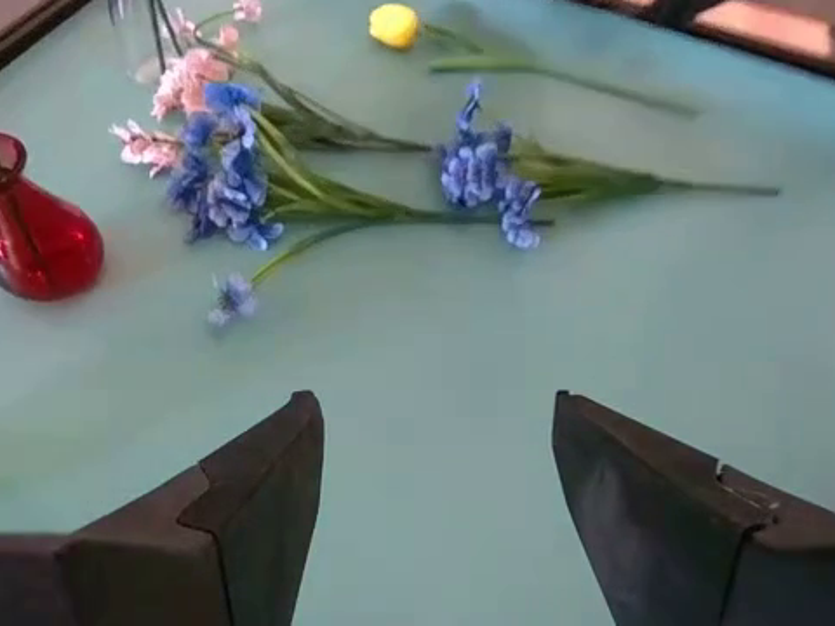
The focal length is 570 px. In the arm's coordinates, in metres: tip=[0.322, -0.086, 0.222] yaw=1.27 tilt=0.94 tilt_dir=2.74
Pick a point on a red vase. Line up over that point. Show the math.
Red vase: pixel (21, 235)
Going straight down, the gripper lands at: (353, 586)
Offset right in the picture ~ -0.206 m
Offset up in the picture ~ 0.175 m
Picture right, in the arm's axes = (cos(yaw), sin(yaw)) = (cos(1.27), sin(1.27)) = (0.296, 0.955)
Picture up, in the arm's axes = (-sin(yaw), cos(yaw)) = (-0.955, 0.296)
Move = offset right * picture right + offset up * picture up = -0.206 * (0.296, 0.955) + 0.175 * (-0.955, 0.296) = (-0.228, -0.145) m
Target = tip + move = (0.322, -0.086) + (-0.228, -0.145) = (0.094, -0.231) m
Length of the move = sqrt((-0.228)**2 + (-0.145)**2) = 0.270 m
Lined up to begin with (within 0.02 m)? 0.270 >= 0.02, so no
